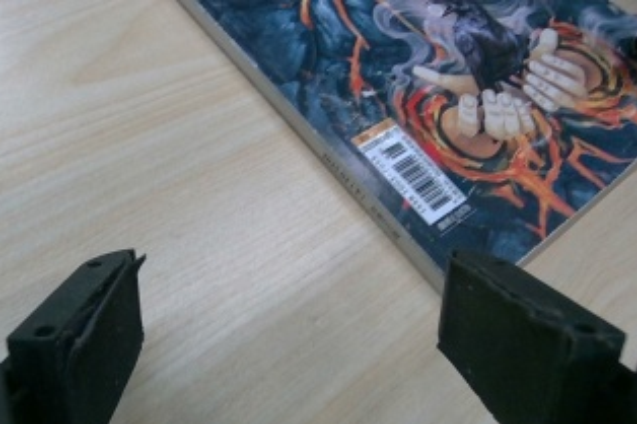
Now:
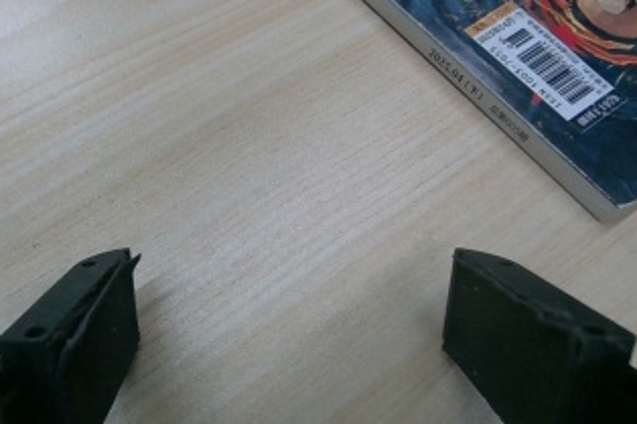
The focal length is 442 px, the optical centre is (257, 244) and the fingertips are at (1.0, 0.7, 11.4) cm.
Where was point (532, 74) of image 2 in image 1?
[403, 183]
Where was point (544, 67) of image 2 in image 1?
[413, 177]
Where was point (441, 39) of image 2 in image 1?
[331, 145]
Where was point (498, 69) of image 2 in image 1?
[376, 176]
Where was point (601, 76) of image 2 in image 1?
[458, 187]
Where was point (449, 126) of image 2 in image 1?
[336, 222]
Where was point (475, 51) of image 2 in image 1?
[359, 159]
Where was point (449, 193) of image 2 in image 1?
[332, 283]
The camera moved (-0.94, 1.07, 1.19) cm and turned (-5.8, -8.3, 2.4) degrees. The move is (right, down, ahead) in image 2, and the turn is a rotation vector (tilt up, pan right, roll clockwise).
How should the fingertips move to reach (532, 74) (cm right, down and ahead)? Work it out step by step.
Match in image 1: (403, 183)
Lens distortion: small
Corrected for the turn = (403, 183) rotated by (5.8, 8.3, -2.4) degrees = (478, 123)
Disparity in x = 478 - 532 = -54 px
Pixels from centre = 478 - 257 = 221 px
Depth = (focal length * move right - pixels from centre * move ahead) / disparity = (442 * (-0.94) - 221 * 1.19) / (-54) = (-415.48 - 262.99) / (-54) = -678.47 / (-54) = 12.6 cm
Right of the camera = (x - centre x) * depth / focal length = (532 - 257) * 12.6 / 442 = 7.8 cm
Down from the camera = (y - centre y) * depth / focal length = (74 - 244) * 12.6 / 442 = -4.8 cm
Offset = (right, down, depth) - fingertips = (7.8, -4.8, 12.6) - (1.0, 0.7, 11.4) = (6.8, -5.5, 1.2) cm
Between the fingers? no
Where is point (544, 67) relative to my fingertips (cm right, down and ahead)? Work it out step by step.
Match in image 1: (413, 177)
Lens distortion: small
Corrected for the turn = (413, 177) rotated by (5.8, 8.3, -2.4) degrees = (490, 116)
Disparity in x = 490 - 544 = -54 px
Pixels from centre = 490 - 257 = 233 px
Depth = (focal length * move right - pixels from centre * move ahead) / disparity = (442 * (-0.94) - 233 * 1.19) / (-54) = (-415.48 - 277.27) / (-54) = -692.75 / (-54) = 12.8 cm
Right of the camera = (x - centre x) * depth / focal length = (544 - 257) * 12.8 / 442 = 8.3 cm
Down from the camera = (y - centre y) * depth / focal length = (67 - 244) * 12.8 / 442 = -5.1 cm
Offset = (right, down, depth) - fingertips = (8.3, -5.1, 12.8) - (1.0, 0.7, 11.4) = (7.3, -5.8, 1.4) cm
Between the fingers? no
